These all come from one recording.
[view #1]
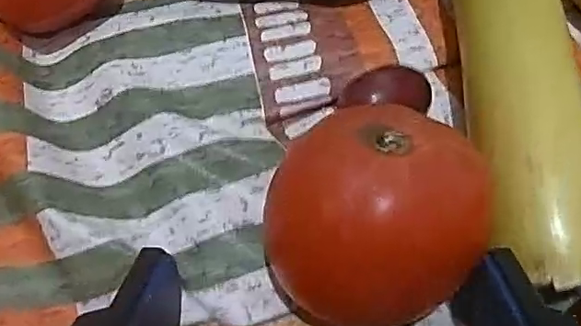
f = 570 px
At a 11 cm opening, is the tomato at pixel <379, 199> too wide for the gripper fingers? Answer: no
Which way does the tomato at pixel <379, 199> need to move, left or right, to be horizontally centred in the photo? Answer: left
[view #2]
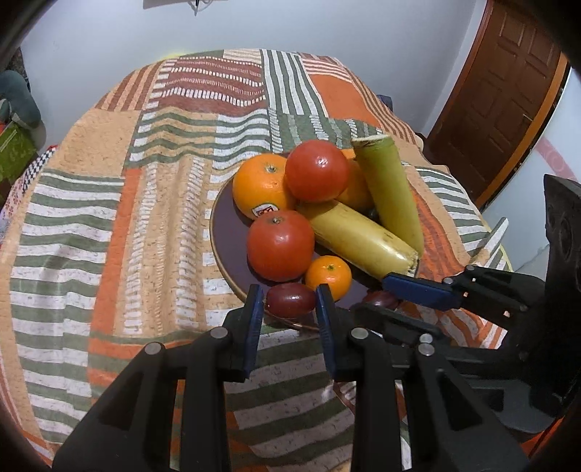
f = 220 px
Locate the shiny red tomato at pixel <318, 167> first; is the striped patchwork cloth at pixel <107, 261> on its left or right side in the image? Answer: left
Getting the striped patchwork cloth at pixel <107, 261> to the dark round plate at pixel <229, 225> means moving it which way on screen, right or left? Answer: right
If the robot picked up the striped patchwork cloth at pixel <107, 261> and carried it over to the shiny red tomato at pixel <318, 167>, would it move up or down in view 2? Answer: up
